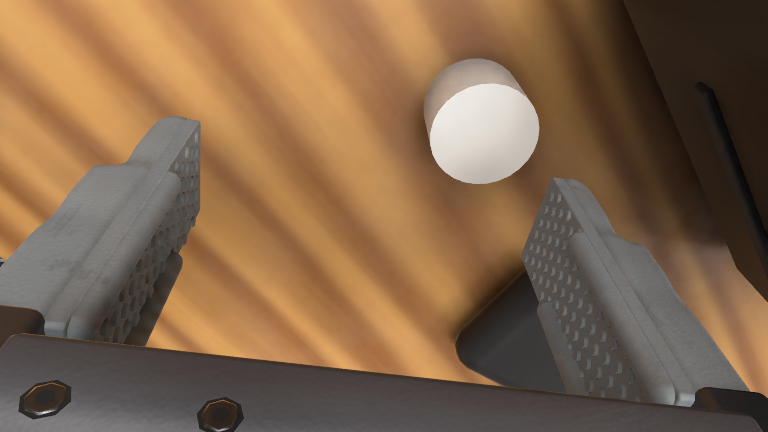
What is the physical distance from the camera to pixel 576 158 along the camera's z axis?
0.861 feet

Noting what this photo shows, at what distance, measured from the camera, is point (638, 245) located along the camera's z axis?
126 mm

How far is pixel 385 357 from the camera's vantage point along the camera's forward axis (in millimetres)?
334

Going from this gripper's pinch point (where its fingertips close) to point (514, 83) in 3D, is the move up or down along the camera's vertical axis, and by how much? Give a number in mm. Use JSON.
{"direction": "up", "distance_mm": 47}

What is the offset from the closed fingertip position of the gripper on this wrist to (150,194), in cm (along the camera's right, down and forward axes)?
(-4.4, 0.2, -4.5)

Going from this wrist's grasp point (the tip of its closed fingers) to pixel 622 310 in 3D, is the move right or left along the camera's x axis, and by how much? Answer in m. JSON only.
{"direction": "right", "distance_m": 0.049}

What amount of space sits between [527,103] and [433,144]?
40mm

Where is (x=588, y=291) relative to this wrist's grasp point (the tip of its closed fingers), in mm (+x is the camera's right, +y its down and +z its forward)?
(49, 23, -31)

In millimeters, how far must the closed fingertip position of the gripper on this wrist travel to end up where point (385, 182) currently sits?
115

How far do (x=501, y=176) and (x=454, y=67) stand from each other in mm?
51

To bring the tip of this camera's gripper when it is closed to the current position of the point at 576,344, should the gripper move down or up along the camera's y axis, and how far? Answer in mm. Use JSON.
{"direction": "down", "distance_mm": 36}

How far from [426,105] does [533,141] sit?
49 millimetres

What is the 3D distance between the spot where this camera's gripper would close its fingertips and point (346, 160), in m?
0.110

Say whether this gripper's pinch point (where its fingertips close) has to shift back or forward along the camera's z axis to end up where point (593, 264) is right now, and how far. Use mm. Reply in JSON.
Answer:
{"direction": "back", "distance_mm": 35}

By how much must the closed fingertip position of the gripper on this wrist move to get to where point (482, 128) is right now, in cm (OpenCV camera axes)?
(4.2, -2.8, 6.2)

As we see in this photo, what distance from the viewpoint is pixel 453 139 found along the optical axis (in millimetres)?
218

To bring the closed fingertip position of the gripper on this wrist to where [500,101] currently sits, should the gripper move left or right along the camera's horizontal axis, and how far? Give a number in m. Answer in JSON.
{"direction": "right", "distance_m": 0.048}

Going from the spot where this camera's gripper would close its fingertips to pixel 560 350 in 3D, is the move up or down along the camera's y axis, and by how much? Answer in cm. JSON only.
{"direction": "down", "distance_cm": 3.8}

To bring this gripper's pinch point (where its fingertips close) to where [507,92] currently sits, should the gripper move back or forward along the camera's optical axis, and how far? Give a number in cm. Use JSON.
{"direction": "forward", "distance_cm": 5.6}

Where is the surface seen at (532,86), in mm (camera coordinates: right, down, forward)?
(66, -58, 243)
